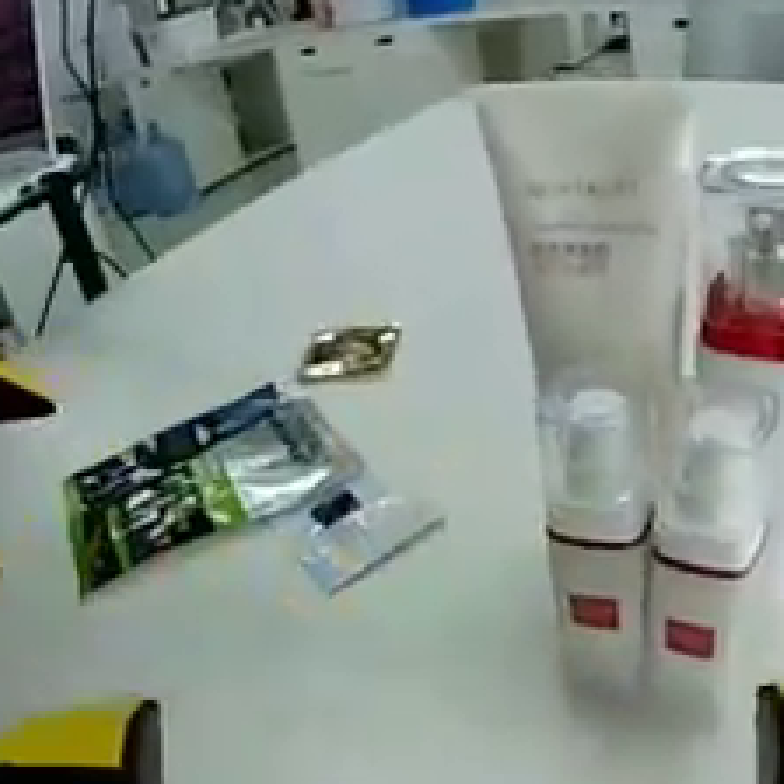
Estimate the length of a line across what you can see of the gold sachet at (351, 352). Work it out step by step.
True size ≈ 6.4 cm
Endpoints: (304, 357), (398, 348)
Size in pixels = √((398 - 304)² + (357 - 348)²) = 94 px
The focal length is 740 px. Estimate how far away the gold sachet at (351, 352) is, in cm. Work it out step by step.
Depth = focal length · true size / size in pixels = 740 · 6.4 / 94 = 50.4 cm
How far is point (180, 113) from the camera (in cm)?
343.9
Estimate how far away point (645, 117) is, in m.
0.182
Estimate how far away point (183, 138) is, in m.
3.480
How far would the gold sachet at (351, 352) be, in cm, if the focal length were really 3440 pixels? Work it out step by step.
Depth = focal length · true size / size in pixels = 3440 · 6.4 / 94 = 234.2 cm
